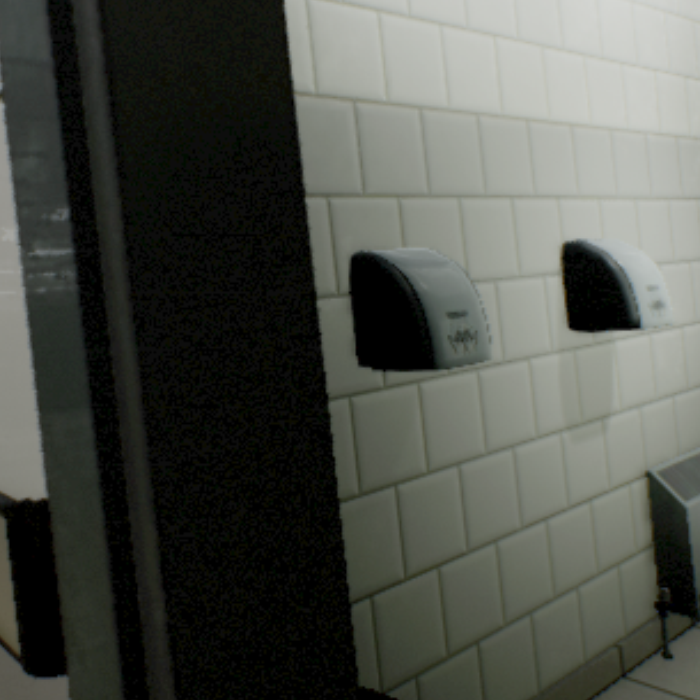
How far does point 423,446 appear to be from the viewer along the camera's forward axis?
6.64ft

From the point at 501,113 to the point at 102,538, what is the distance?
2.01 meters

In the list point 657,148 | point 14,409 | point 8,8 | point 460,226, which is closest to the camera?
point 8,8

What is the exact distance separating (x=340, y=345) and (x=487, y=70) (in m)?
1.04

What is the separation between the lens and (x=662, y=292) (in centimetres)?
246

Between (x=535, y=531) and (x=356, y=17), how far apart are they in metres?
1.59

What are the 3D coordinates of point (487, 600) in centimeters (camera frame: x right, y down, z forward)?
(38, 71, 218)

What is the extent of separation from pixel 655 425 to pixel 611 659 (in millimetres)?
836

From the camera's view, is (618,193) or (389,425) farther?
(618,193)

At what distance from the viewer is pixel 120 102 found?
591 mm

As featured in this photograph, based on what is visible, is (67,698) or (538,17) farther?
(538,17)

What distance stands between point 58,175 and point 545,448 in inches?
79.4

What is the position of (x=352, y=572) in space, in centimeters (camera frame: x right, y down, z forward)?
(-1, 54, 184)

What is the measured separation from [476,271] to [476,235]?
0.36ft

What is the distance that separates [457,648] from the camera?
209 centimetres

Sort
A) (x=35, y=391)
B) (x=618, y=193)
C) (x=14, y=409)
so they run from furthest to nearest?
(x=618, y=193) > (x=14, y=409) > (x=35, y=391)

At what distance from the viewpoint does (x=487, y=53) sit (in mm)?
2267

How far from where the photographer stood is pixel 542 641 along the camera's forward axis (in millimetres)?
2352

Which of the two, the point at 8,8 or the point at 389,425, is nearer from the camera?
the point at 8,8

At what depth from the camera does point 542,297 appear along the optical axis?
95.1 inches

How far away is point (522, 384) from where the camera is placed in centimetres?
233

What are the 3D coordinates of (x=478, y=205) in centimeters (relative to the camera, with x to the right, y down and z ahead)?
(37, -43, 221)

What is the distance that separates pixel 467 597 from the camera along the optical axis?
2.12 meters
